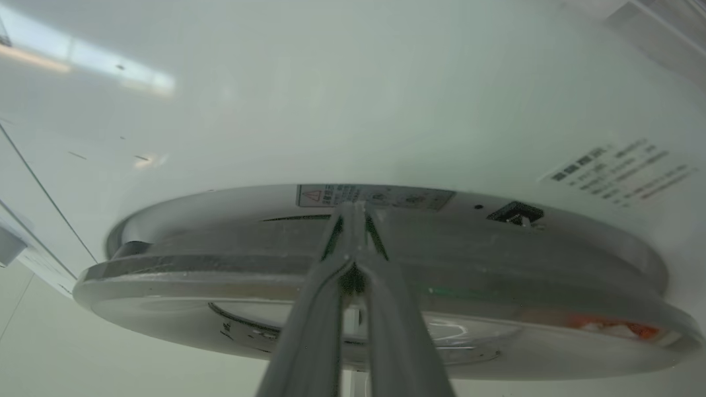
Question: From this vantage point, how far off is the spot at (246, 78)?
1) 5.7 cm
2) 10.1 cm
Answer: 2

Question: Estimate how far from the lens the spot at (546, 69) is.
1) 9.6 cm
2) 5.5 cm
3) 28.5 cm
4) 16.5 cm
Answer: 1

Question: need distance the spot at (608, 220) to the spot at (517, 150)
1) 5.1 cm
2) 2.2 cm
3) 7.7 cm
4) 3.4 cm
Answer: 3

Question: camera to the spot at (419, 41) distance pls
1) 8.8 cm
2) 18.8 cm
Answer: 1

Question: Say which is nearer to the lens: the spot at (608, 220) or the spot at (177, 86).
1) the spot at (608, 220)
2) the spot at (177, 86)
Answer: 2

